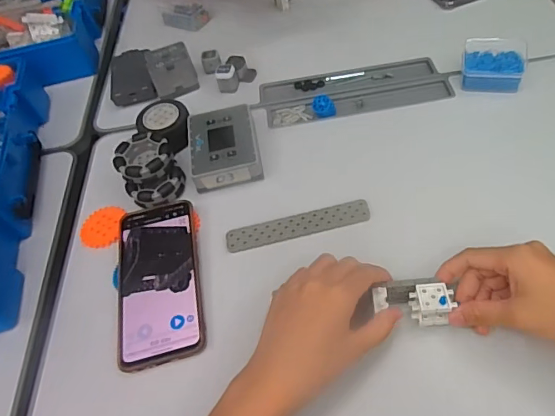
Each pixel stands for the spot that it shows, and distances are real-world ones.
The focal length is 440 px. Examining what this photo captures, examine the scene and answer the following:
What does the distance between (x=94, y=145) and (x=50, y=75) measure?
0.149 m

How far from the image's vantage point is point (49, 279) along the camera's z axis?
18.83 inches

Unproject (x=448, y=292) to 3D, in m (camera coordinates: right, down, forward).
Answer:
(0.147, 0.073, 0.368)

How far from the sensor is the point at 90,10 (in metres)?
0.717

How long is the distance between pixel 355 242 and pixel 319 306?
0.140 metres

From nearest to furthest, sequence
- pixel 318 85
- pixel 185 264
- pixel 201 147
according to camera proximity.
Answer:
1. pixel 185 264
2. pixel 201 147
3. pixel 318 85

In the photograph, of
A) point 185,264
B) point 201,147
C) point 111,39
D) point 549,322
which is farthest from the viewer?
point 111,39

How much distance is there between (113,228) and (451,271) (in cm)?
35.2

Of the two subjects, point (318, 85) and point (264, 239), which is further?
point (318, 85)

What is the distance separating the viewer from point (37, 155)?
1.879ft

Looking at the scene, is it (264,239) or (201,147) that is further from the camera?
(201,147)

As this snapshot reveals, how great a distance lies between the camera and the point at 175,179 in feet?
1.638

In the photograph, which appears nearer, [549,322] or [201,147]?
[549,322]

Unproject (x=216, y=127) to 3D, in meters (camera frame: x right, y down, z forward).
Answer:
(-0.070, -0.095, 0.524)

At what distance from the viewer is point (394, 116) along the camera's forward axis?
549mm

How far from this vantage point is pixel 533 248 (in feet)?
1.085

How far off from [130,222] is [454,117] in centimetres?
40.2

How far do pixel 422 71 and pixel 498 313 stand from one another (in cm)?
36.3

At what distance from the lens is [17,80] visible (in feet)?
1.909

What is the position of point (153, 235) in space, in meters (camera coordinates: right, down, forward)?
(-0.124, 0.027, 0.468)

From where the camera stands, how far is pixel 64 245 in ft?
1.641

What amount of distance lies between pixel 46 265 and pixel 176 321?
16.7cm

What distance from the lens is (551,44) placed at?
1.882 feet
